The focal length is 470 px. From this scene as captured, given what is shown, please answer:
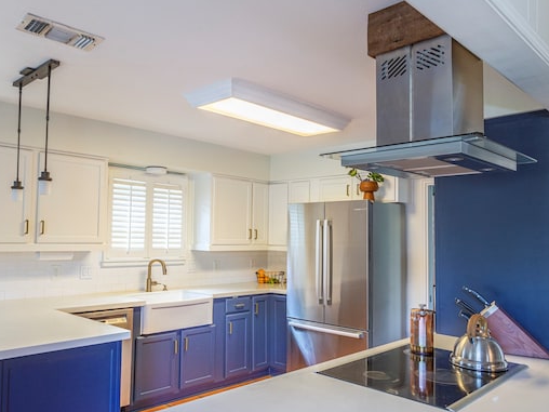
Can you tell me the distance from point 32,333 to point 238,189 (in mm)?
2855

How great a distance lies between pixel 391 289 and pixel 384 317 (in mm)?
269

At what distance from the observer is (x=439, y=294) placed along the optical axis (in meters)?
2.69

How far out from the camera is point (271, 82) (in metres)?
2.75

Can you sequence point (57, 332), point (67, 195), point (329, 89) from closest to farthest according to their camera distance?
point (57, 332) → point (329, 89) → point (67, 195)

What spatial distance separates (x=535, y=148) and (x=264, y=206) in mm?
3161

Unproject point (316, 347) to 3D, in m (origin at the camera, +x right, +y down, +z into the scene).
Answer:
(0.36, 1.23, 4.10)

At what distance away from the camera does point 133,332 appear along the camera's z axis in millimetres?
3476

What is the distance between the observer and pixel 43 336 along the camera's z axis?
2.22m

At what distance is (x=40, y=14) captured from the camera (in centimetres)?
192

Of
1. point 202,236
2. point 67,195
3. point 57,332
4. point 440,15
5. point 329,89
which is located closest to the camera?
point 440,15

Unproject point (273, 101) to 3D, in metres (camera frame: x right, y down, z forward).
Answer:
(-0.01, -0.65, 2.93)

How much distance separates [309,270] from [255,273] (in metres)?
1.29

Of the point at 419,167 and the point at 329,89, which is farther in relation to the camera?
the point at 329,89

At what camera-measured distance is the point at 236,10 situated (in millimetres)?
1901

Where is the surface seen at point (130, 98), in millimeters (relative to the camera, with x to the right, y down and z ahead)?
(-968, -717, 3100)

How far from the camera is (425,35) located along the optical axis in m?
1.76

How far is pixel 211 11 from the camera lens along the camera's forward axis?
6.25 ft

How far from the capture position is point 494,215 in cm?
252

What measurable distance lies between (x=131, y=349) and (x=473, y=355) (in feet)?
8.12

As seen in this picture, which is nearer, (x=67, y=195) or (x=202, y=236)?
(x=67, y=195)

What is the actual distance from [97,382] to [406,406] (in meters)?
1.60

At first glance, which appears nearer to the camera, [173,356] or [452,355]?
[452,355]
